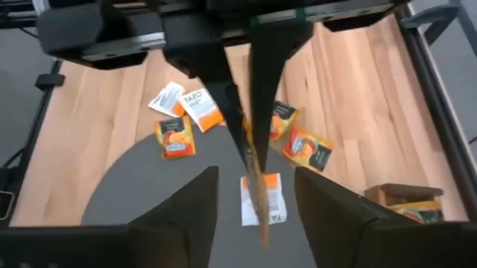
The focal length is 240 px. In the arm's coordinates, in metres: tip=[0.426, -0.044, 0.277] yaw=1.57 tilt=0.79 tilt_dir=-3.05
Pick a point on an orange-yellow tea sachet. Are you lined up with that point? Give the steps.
Orange-yellow tea sachet: pixel (174, 135)
Spot straight below the gripper: (259, 224)
Gap right in the picture ≈ -0.144 m
Gap up in the picture ≈ 0.149 m
Picture right, in the arm's axes = (cos(yaw), sin(yaw)) = (cos(1.57), sin(1.57)) = (0.001, 1.000)
Picture up, in the arm's axes = (-sin(yaw), cos(yaw)) = (-1.000, 0.001)
Move = gap right * picture right + gap up * picture up = -0.144 * (0.001, 1.000) + 0.149 * (-1.000, 0.001) = (-0.149, -0.144) m
Goal = tip + move = (0.426, -0.044) + (-0.149, -0.144) = (0.277, -0.188) m
Distance to move = sqrt((-0.149)^2 + (-0.144)^2) = 0.207 m
Lined up (within 0.02 m)? 0.207 >= 0.02, so no
